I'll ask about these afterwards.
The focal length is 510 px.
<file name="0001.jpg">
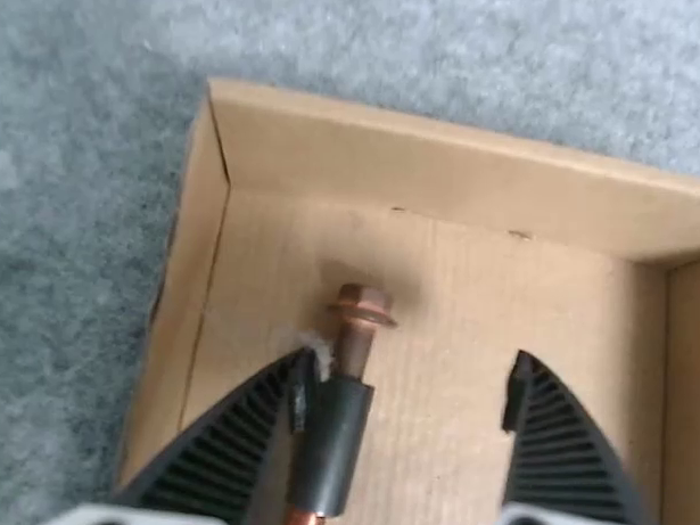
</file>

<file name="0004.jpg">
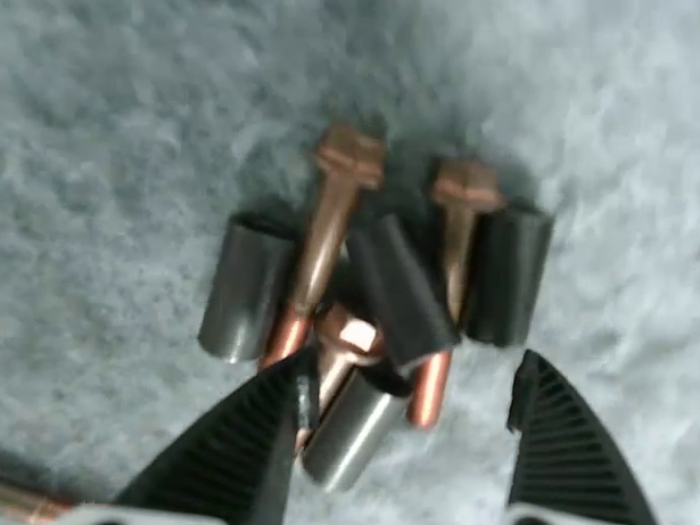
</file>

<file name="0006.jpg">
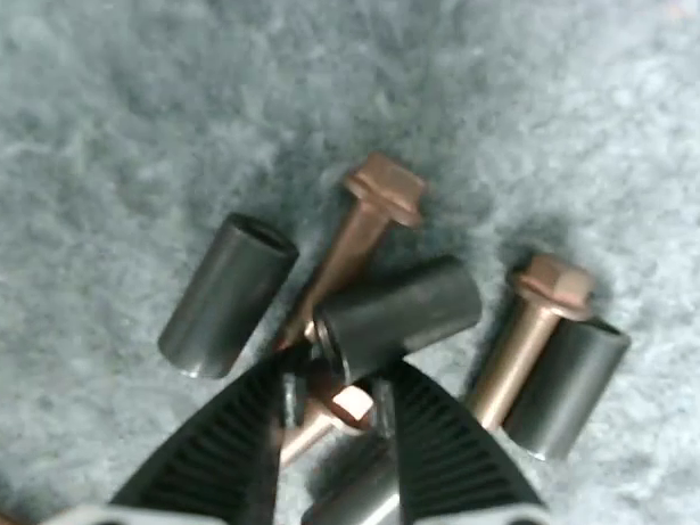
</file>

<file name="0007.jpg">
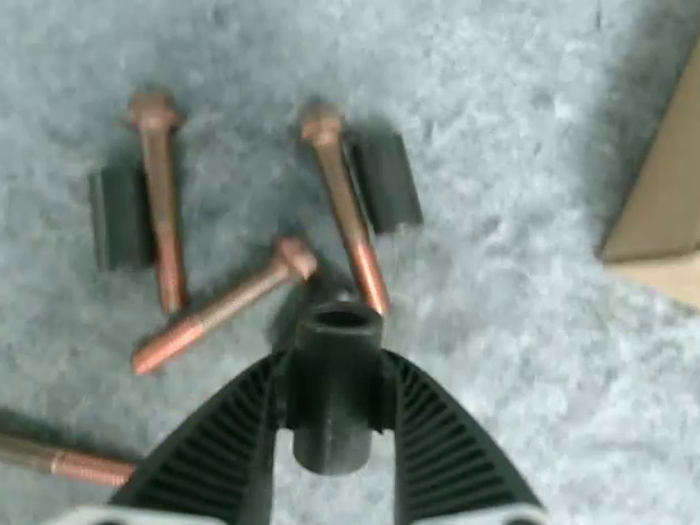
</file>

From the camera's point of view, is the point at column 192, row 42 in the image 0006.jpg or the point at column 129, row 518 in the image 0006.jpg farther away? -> the point at column 192, row 42 in the image 0006.jpg
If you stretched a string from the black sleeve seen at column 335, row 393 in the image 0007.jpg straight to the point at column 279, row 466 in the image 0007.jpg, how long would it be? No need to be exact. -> roughly 0.08 meters
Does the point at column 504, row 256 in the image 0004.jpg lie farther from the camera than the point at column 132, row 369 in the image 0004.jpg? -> nope
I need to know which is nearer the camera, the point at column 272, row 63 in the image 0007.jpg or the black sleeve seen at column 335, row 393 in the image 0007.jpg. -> the black sleeve seen at column 335, row 393 in the image 0007.jpg
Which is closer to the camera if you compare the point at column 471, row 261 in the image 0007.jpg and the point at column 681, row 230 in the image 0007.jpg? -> the point at column 681, row 230 in the image 0007.jpg
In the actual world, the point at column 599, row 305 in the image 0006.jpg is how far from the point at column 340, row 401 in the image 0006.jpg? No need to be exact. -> roughly 0.07 meters
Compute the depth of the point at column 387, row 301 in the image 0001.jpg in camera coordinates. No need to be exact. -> roughly 0.15 meters
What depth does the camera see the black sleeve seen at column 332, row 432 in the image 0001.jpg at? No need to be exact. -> roughly 0.13 meters
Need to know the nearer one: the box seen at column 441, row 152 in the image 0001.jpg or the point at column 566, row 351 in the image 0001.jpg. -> the box seen at column 441, row 152 in the image 0001.jpg
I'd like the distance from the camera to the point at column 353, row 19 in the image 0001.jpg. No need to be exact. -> roughly 0.19 meters
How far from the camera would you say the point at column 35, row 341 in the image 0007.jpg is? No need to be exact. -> roughly 0.19 meters
